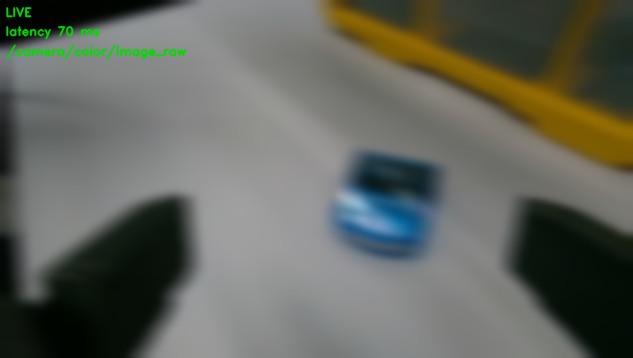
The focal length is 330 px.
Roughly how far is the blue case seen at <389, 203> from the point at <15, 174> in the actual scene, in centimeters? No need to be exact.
About 28 centimetres, straight-line.

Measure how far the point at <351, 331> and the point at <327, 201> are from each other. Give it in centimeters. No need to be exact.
I get 8 centimetres.

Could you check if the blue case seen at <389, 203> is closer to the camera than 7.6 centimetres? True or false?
false

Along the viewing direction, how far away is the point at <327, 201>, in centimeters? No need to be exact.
It's 21 centimetres away.

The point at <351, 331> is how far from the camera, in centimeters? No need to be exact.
Close to 15 centimetres.

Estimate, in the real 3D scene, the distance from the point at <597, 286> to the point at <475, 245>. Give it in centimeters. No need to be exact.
~12 centimetres

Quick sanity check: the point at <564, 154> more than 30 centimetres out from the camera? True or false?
false

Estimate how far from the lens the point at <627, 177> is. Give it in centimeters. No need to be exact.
I'd estimate 20 centimetres.

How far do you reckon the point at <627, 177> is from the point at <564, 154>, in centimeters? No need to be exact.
Straight line: 3 centimetres.

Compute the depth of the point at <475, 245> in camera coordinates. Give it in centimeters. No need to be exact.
The depth is 18 centimetres.

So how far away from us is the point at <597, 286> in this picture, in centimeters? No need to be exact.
The depth is 7 centimetres.

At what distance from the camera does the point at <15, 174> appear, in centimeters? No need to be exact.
Somewhere near 25 centimetres.

